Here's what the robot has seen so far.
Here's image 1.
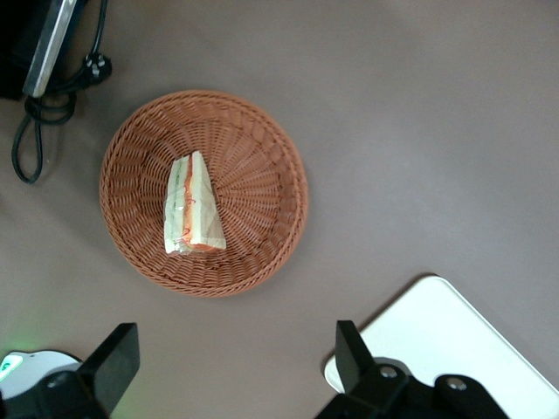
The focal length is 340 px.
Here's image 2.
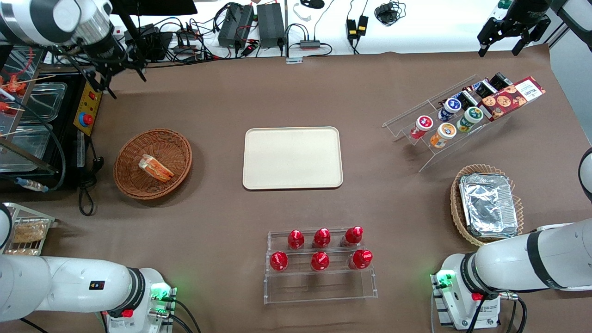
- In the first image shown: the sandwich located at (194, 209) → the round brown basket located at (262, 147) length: 14.2 cm.
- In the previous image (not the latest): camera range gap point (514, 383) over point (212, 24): 9.6 cm.
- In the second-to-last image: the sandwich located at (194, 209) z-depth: 44.7 cm.
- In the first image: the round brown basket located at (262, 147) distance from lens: 50.9 cm.
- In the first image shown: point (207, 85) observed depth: 50.1 cm.
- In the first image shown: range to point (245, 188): 52.1 cm.
